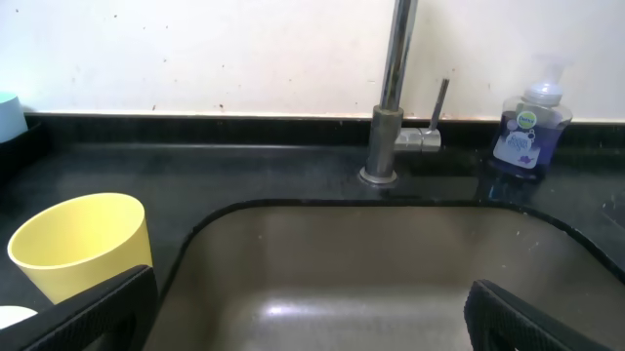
The depth of the chrome tap at pixel (391, 89) is 377 millimeters.
The estimated depth of the purple soap bottle at pixel (532, 128) from the camera is 428 millimeters.
Measured from the camera, the farther of the spot at (231, 23) and the spot at (119, 223) is the spot at (231, 23).
